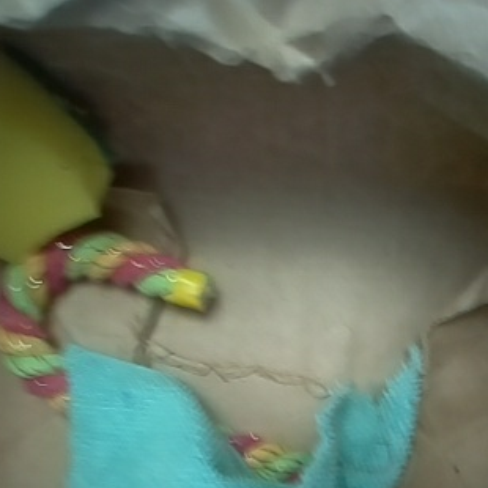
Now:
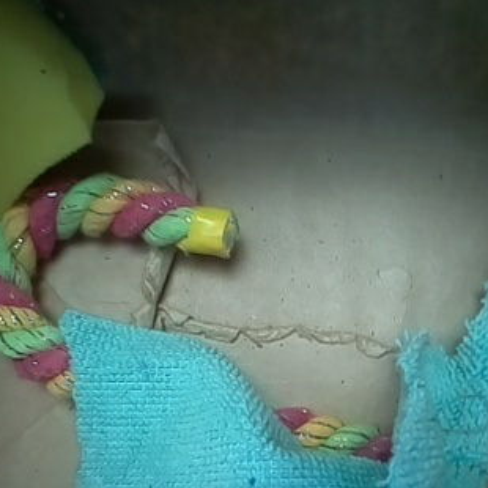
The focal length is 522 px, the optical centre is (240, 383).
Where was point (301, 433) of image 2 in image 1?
[249, 457]
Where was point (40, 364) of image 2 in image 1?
[43, 385]
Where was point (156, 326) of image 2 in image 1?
[143, 359]
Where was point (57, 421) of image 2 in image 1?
[55, 428]
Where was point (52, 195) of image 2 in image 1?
[65, 248]
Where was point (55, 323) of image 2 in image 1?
[59, 351]
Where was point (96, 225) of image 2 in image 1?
[99, 275]
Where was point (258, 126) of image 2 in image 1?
[240, 198]
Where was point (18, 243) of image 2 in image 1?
[33, 284]
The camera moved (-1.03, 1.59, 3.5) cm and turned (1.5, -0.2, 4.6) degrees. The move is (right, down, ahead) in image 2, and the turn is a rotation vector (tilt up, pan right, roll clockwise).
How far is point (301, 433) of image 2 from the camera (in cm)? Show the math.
Match in image 1: (249, 457)
Lens distortion: small
With the camera's turn undone = (249, 457) rotated by (-1.5, 0.2, -4.6) degrees = (257, 470)
Parallax in x = 257 - 301 = -44 px
Pixels from centre = 257 - 240 = 17 px
Depth = (focal length · move right - pixels from centre · move ahead) / parallax = (522 · (-1.03) - 17 · 3.5) / (-44) = (-537.66 - 59.5) / (-44) = -597.16 / (-44) = 13.6 cm
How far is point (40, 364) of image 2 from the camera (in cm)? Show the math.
Match in image 1: (43, 385)
Lens distortion: small
With the camera's turn undone = (43, 385) rotated by (-1.5, 0.2, -4.6) degrees = (46, 414)
Parallax in y = 414 - 364 = 50 px
Pixels from centre = 414 - 383 = 31 px
Depth = (focal length · move down - pixels from centre · move ahead) / parallax = (522 · 1.59 - 31 · 3.5) / 50 = (829.98 - 108.5) / 50 = 721.48 / 50 = 14.4 cm
